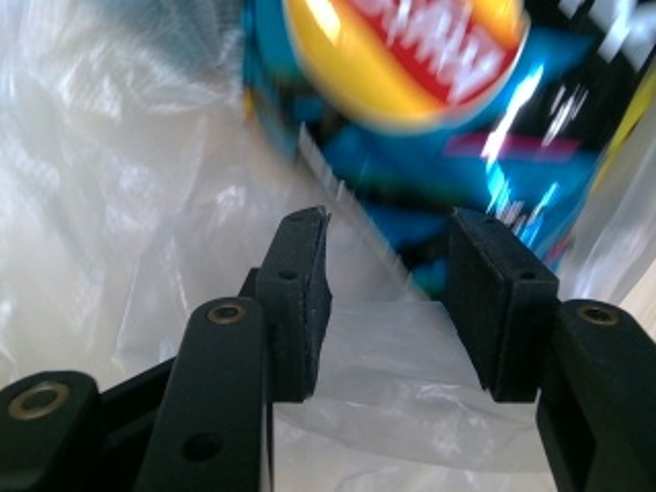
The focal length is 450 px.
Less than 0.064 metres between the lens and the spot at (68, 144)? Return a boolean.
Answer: False
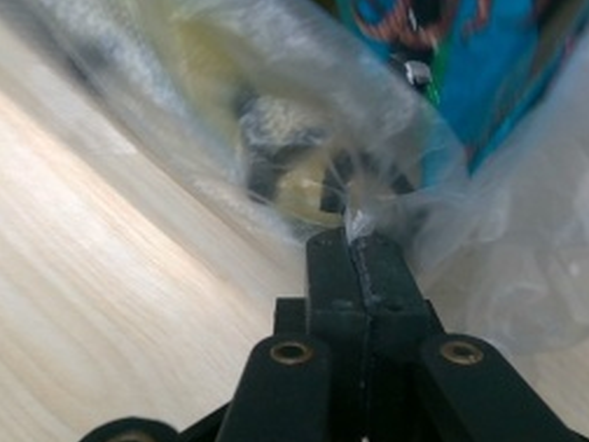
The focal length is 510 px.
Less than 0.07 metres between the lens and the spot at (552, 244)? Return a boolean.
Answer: False
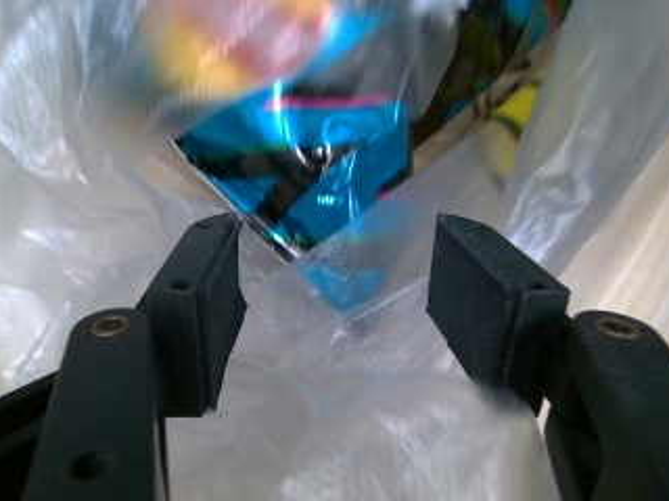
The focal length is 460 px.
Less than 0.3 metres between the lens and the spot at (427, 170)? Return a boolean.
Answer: True
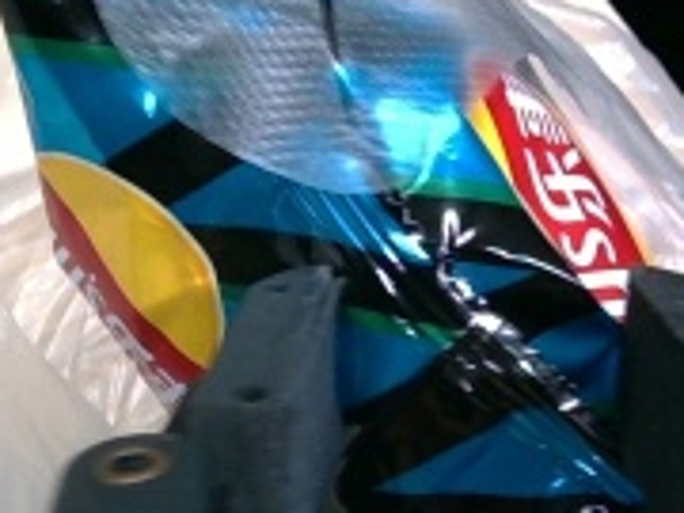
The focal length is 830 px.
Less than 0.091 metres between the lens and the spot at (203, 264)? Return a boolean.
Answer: False
